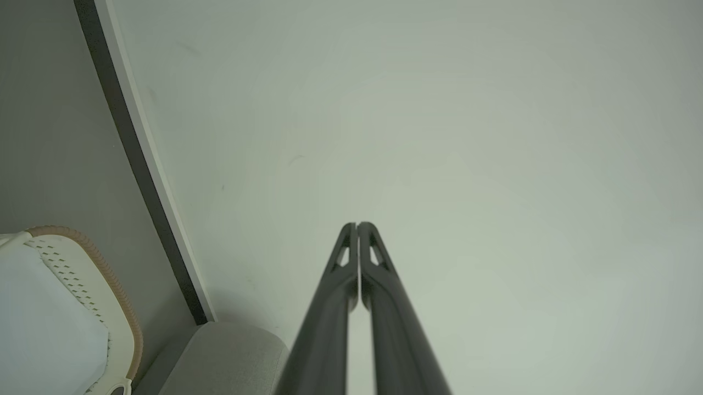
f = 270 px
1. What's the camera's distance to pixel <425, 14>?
About 44.8 centimetres
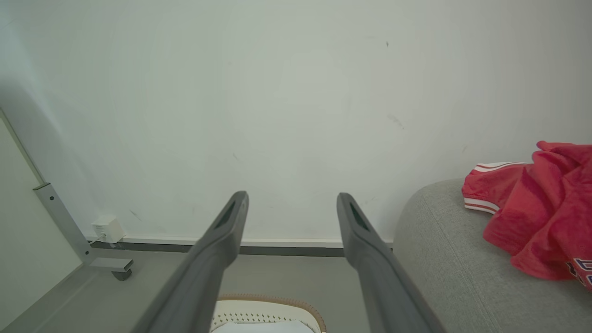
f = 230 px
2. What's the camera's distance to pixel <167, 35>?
About 53.8 centimetres
